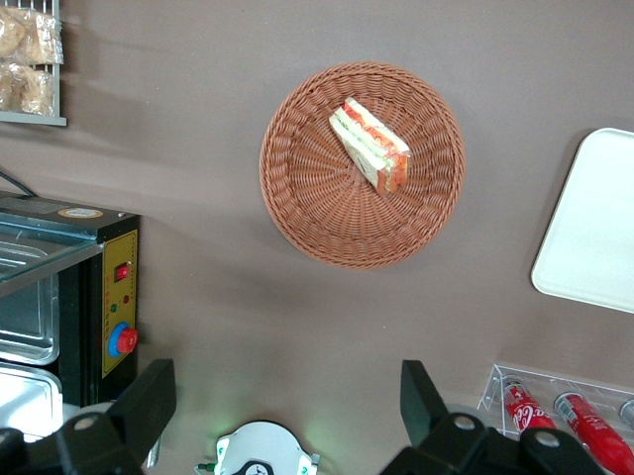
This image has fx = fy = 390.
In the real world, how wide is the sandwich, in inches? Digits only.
2.5
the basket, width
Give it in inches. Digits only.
11.6
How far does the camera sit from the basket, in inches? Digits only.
24.0
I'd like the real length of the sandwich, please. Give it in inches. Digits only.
5.8
